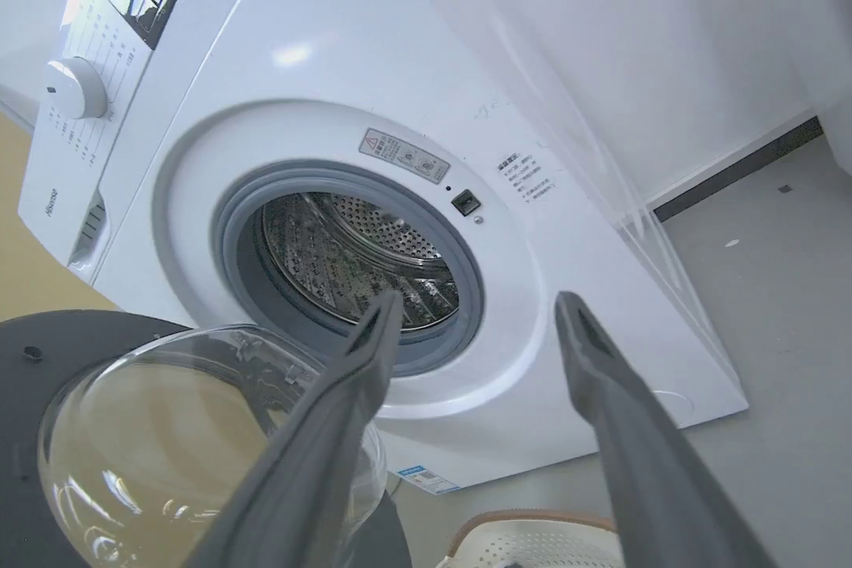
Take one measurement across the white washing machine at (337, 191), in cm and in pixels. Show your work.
Actual span ~ 85.5 cm
Edges: (63, 27), (713, 417)
Span in the image = sqrt((713 - 63)**2 + (417 - 27)**2) = 758 px
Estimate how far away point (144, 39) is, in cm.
32.7
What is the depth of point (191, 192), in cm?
42.9
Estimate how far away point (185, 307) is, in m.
0.530
